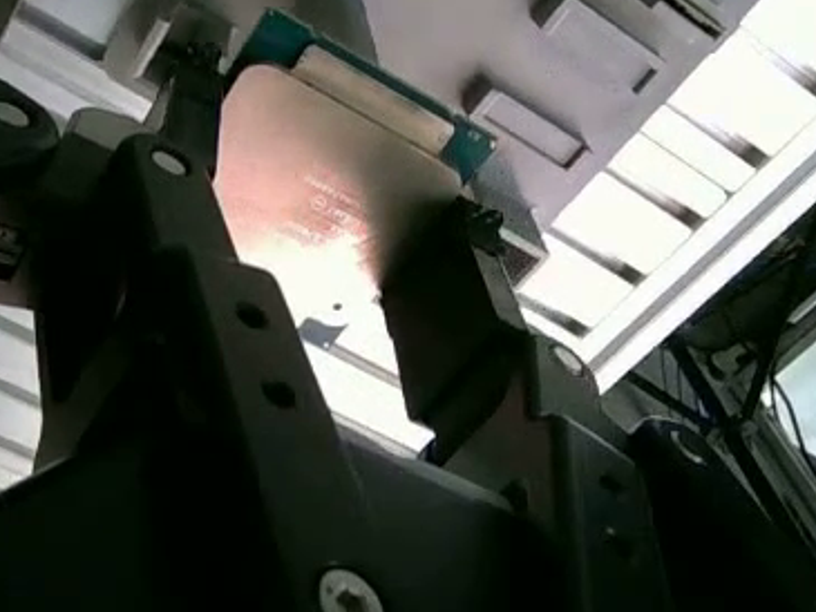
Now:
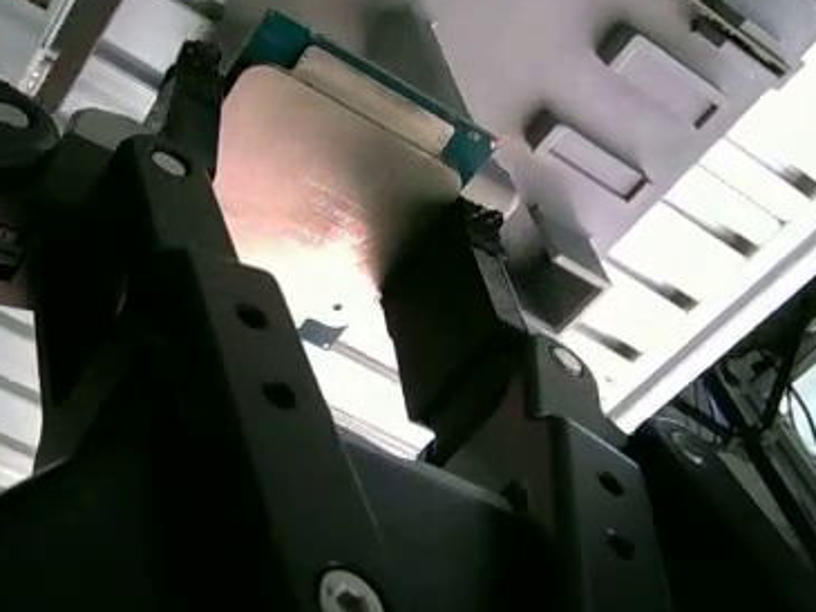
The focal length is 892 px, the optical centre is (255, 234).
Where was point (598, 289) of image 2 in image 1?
[535, 259]
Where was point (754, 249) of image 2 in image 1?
[700, 221]
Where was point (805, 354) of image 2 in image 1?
[788, 345]
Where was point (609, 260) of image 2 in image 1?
[551, 231]
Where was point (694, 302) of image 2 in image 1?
[642, 277]
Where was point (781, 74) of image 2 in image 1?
[716, 36]
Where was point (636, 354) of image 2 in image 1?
[585, 330]
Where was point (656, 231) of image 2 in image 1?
[598, 201]
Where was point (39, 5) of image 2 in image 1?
out of view
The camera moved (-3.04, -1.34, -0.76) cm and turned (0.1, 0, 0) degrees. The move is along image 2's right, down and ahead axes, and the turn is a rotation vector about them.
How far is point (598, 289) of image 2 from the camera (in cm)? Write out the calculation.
In image 1: (535, 259)
Lens distortion: small
With the camera's turn undone = (535, 259) rotated by (-0.1, 0, 0) degrees = (535, 261)
Disparity in x = 535 - 598 = -63 px
Pixels from centre = 535 - 255 = 280 px
Depth = (focal length · move right - pixels from centre · move ahead) / disparity = (892 · (-3.04) - 280 · (-0.76)) / (-63) = (-2711.68 - (-212.8)) / (-63) = -2498.88 / (-63) = 39.7 cm
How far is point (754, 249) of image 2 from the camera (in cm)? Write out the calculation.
In image 1: (700, 221)
Lens distortion: small
With the camera's turn undone = (700, 221) rotated by (-0.1, 0, 0) degrees = (700, 223)
Disparity in x = 700 - 754 = -54 px
Pixels from centre = 700 - 255 = 445 px
Depth = (focal length · move right - pixels from centre · move ahead) / disparity = (892 · (-3.04) - 445 · (-0.76)) / (-54) = (-2711.68 - (-338.2)) / (-54) = -2373.48 / (-54) = 44.0 cm
